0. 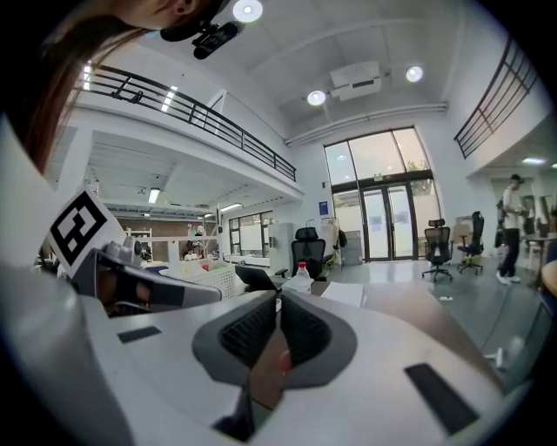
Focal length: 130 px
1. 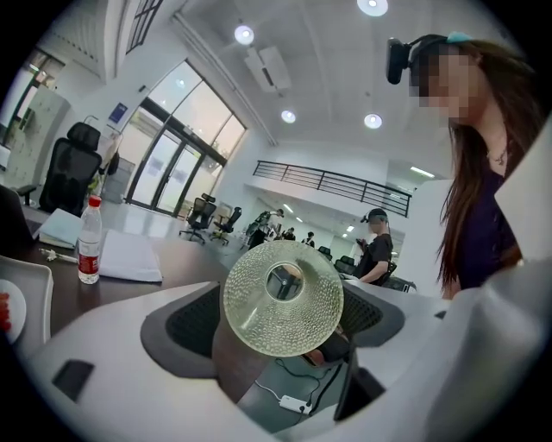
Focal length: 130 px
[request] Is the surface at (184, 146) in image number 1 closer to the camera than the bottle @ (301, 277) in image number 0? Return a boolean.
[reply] False
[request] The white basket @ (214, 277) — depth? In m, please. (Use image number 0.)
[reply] Approx. 0.6 metres.
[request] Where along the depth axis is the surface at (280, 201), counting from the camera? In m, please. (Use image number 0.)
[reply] Approx. 5.0 metres.
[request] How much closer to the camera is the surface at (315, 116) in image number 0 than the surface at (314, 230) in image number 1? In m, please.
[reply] 2.0 metres.
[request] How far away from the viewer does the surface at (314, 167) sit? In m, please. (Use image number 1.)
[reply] Approx. 4.5 metres.
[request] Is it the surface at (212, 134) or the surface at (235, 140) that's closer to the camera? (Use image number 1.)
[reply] The surface at (212, 134).
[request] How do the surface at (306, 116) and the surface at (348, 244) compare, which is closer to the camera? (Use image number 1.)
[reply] The surface at (306, 116).
